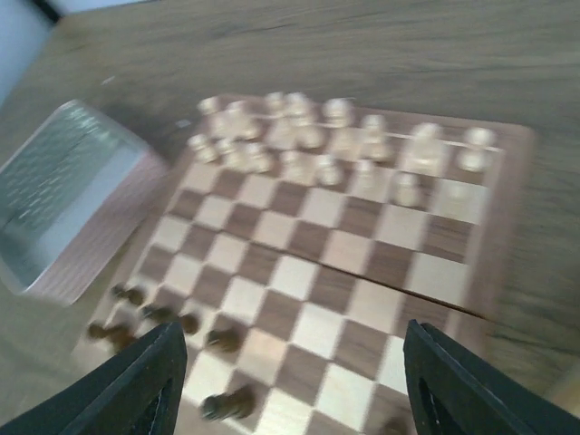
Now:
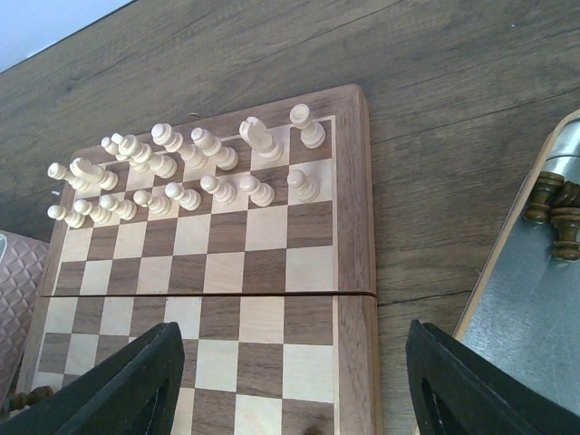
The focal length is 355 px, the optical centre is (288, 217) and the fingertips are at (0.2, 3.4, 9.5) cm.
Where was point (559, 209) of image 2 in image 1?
out of view
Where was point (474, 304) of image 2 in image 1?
out of view
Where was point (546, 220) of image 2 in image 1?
out of view
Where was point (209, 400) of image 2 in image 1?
[302, 358]
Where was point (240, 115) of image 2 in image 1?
[397, 116]
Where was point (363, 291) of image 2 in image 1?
[487, 317]
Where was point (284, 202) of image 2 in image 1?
[424, 209]
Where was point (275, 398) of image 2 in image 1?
[367, 379]
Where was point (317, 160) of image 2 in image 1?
[471, 184]
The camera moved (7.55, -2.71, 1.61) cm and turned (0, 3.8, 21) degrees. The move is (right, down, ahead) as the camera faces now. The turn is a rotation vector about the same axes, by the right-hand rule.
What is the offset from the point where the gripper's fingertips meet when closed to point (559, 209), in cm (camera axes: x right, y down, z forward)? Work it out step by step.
Match in image 1: out of view, so can't triangulate
Depth ~ 18.4 cm
Right of the camera ~ 14.3 cm
Down from the camera ~ -0.4 cm
Offset = (right, down, depth) - fingertips = (14.3, -0.4, 18.4) - (0.2, 3.4, 9.5) = (14.1, -3.8, 8.9) cm
Between the fingers? no
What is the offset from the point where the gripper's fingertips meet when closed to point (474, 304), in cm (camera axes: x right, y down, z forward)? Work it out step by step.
Match in image 1: out of view, so can't triangulate
Depth ~ 15.3 cm
Right of the camera = (x - centre x) * depth / focal length = (474 - 288) * 15.3 / 355 = 8.0 cm
Down from the camera = (y - centre y) * depth / focal length = (304 - 217) * 15.3 / 355 = 3.7 cm
Offset = (right, down, depth) - fingertips = (8.0, 3.7, 15.3) - (0.2, 3.4, 9.5) = (7.8, 0.3, 5.8) cm
Between the fingers? no
